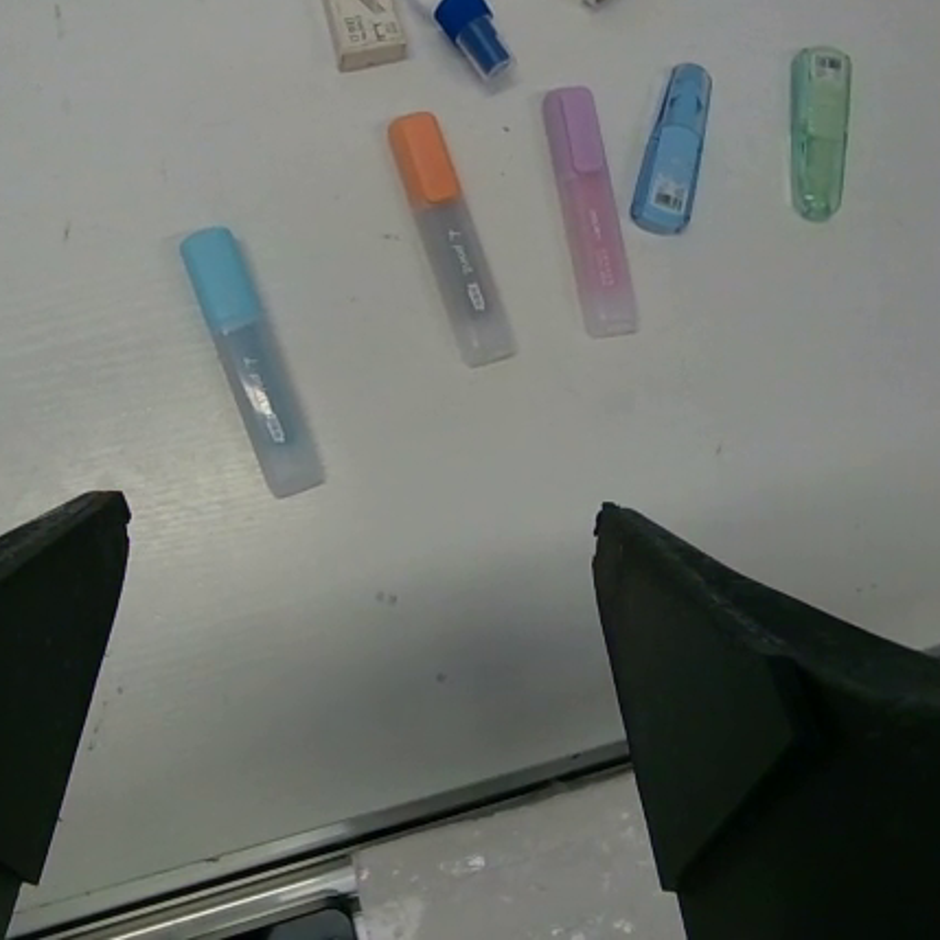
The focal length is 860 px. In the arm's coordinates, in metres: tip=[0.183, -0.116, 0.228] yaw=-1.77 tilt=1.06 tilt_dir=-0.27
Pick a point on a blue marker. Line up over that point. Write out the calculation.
Blue marker: pixel (218, 270)
Spot straight below the gripper: (318, 552)
Offset right in the picture ≈ -0.045 m
Offset up in the picture ≈ 0.116 m
Picture right, in the arm's axes = (cos(yaw), sin(yaw)) = (cos(-1.77), sin(-1.77)) = (-0.198, -0.980)
Picture up, in the arm's axes = (-sin(yaw), cos(yaw)) = (0.980, -0.198)
Move = offset right · picture right + offset up · picture up = -0.045 · (-0.198, -0.980) + 0.116 · (0.980, -0.198) = (0.123, 0.021) m
Goal = tip + move = (0.183, -0.116) + (0.123, 0.021) = (0.306, -0.095) m
Length of the move = √(0.123² + 0.021²) = 0.125 m
Already lined up (within 0.02 m)? 0.125 ≥ 0.02, so no
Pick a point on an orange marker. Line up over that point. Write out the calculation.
Orange marker: pixel (474, 310)
Spot straight below the gripper: (318, 552)
Offset right in the picture ≈ 0.066 m
Offset up in the picture ≈ 0.105 m
Picture right, in the arm's axes = (cos(yaw), sin(yaw)) = (cos(-1.77), sin(-1.77)) = (-0.198, -0.980)
Picture up, in the arm's axes = (-sin(yaw), cos(yaw)) = (0.980, -0.198)
Move = offset right · picture right + offset up · picture up = 0.066 · (-0.198, -0.980) + 0.105 · (0.980, -0.198) = (0.090, -0.085) m
Goal = tip + move = (0.183, -0.116) + (0.090, -0.085) = (0.273, -0.201) m
Length of the move = √(0.090² + (-0.085)²) = 0.124 m
Already lined up (within 0.02 m)? 0.124 ≥ 0.02, so no
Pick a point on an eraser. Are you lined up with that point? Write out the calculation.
Eraser: pixel (362, 18)
Spot straight below the gripper: (318, 552)
Offset right in the picture ≈ 0.014 m
Offset up in the picture ≈ 0.238 m
Picture right, in the arm's axes = (cos(yaw), sin(yaw)) = (cos(-1.77), sin(-1.77)) = (-0.198, -0.980)
Picture up, in the arm's axes = (-sin(yaw), cos(yaw)) = (0.980, -0.198)
Move = offset right · picture right + offset up · picture up = 0.014 · (-0.198, -0.980) + 0.238 · (0.980, -0.198) = (0.230, -0.061) m
Goal = tip + move = (0.183, -0.116) + (0.230, -0.061) = (0.413, -0.177) m
Length of the move = √(0.230² + (-0.061)²) = 0.238 m
Lined up (within 0.02 m)? 0.238 ≥ 0.02, so no
